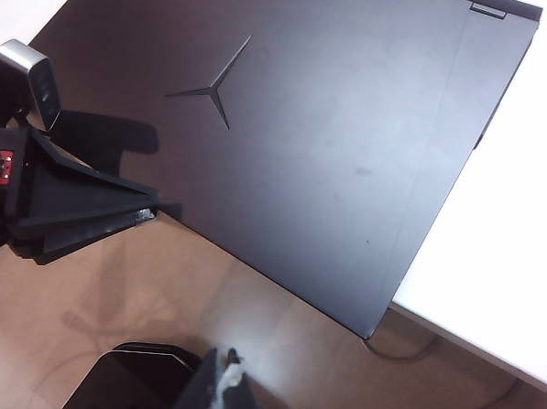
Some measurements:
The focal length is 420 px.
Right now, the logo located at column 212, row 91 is 25 cm from the gripper tips.
